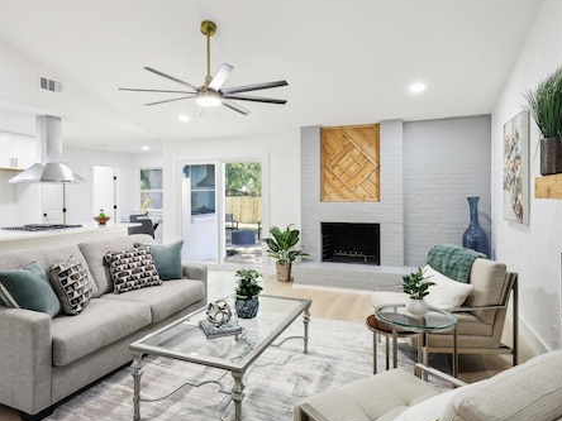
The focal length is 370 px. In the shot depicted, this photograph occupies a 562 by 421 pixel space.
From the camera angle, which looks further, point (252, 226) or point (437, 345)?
point (252, 226)

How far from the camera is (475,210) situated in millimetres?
4937

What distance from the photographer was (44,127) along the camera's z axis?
4842 millimetres

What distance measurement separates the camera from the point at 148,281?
332 cm

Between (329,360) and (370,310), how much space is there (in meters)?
1.51

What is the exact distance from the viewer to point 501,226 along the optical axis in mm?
4501

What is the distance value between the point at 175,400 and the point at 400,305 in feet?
5.34

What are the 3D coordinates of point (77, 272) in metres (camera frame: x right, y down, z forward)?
(-1.54, 0.47, 2.72)

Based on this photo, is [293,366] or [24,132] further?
[24,132]

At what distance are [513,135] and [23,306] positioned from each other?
14.2ft

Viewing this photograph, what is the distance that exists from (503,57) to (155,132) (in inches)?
203

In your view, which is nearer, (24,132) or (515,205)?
(515,205)

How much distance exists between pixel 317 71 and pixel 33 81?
352cm

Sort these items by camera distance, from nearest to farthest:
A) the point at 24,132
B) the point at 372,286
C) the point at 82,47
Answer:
the point at 82,47
the point at 372,286
the point at 24,132

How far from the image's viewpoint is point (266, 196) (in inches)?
244

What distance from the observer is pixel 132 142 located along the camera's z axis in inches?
290

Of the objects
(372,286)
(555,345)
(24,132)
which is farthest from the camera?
(24,132)

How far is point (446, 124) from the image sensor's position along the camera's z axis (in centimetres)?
530

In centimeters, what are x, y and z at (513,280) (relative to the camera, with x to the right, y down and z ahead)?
(162, 49, 269)

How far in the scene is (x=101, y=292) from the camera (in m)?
3.13

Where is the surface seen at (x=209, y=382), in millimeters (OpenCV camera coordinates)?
(-495, 1173, 2529)

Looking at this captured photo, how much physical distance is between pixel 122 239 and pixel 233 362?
214cm

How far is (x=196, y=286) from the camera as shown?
3.49m
